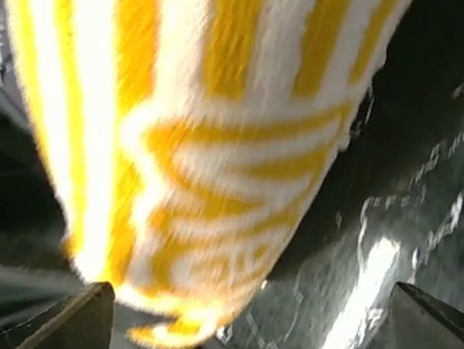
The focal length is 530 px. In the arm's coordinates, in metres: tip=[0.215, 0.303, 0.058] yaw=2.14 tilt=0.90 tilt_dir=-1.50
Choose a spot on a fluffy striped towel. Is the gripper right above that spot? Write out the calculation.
Fluffy striped towel: pixel (201, 38)
Spot straight below the gripper: (355, 238)
Offset right in the image ≈ 0.021 m (measured parallel to the ground, though from here the point appears left of the landing spot)
Offset up in the image ≈ 0.073 m
Image right, in the arm's axes = (cos(yaw), sin(yaw)) = (cos(2.14), sin(2.14)) = (-0.539, 0.842)
Image up, in the arm's axes = (-sin(yaw), cos(yaw)) = (-0.842, -0.539)
Move = offset right · image right + offset up · image up = 0.021 · (-0.539, 0.842) + 0.073 · (-0.842, -0.539) = (-0.073, -0.022) m
Target = tip + move = (0.215, 0.303) + (-0.073, -0.022) = (0.142, 0.281) m
Length of the move = √((-0.073)² + (-0.022)²) = 0.076 m
Lined up (within 0.02 m)? 0.076 ≥ 0.02, so no
